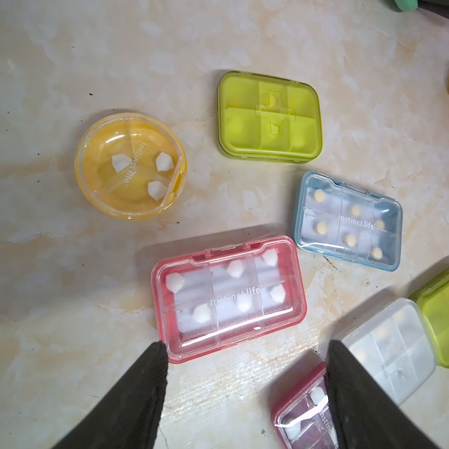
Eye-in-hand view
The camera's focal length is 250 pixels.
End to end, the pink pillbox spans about 11.5 centimeters.
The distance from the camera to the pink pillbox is 18.7 centimeters.
